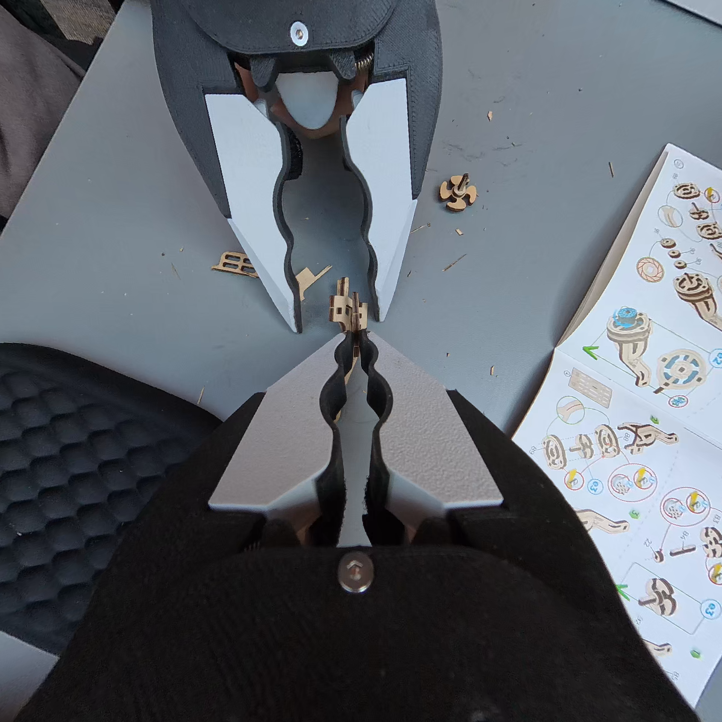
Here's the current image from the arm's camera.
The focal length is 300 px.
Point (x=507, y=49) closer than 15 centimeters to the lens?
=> no
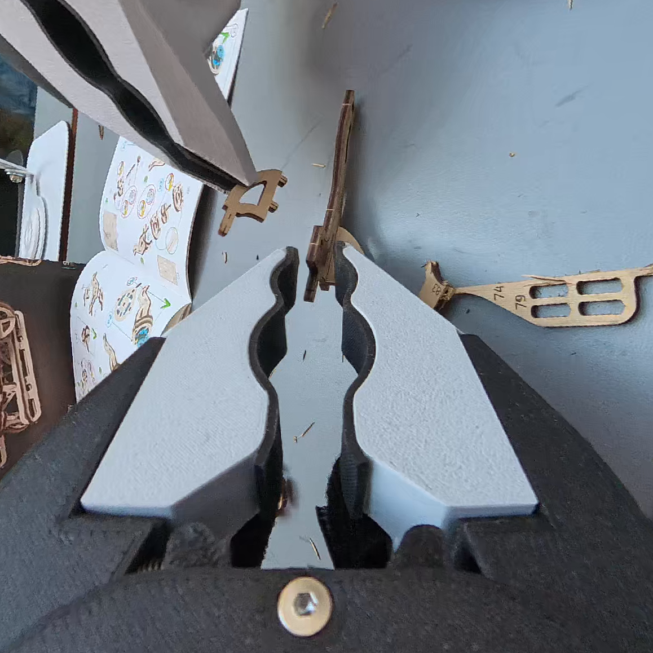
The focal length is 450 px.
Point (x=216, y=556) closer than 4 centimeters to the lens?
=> no
